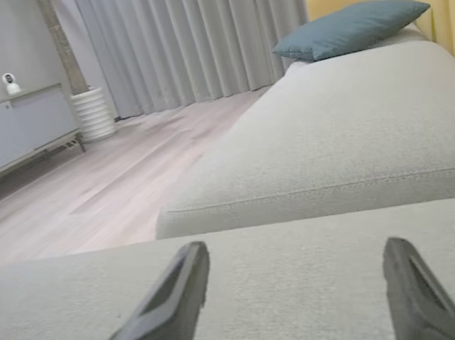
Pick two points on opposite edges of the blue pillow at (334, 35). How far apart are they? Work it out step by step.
Physical size ≈ 54.8 cm
Edge pixels: (284, 56), (420, 1)
Apparent size = √((420 − 284)² + (56 − 1)²) = 147 px
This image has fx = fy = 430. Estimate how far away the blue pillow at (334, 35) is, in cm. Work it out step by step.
Distance from the camera = focal length × physical size ÷ apparent size = 430 × 54.8 ÷ 147 = 160.3 cm
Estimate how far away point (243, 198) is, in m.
0.589
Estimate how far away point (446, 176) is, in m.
0.521
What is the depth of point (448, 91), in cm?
74.2
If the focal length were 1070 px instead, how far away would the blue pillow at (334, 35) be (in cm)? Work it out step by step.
Distance from the camera = focal length × physical size ÷ apparent size = 1070 × 54.8 ÷ 147 = 398.9 cm
